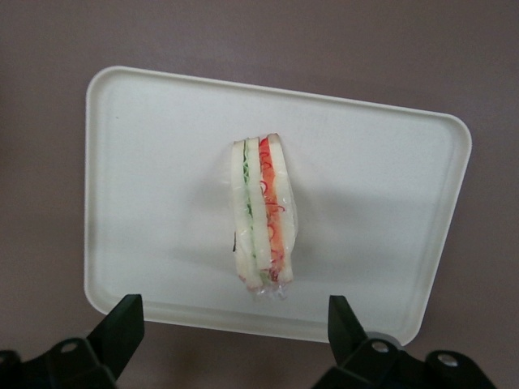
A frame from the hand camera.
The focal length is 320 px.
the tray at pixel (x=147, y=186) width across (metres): 0.272
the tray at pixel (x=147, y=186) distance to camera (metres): 0.328
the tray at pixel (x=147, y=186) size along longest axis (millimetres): 385
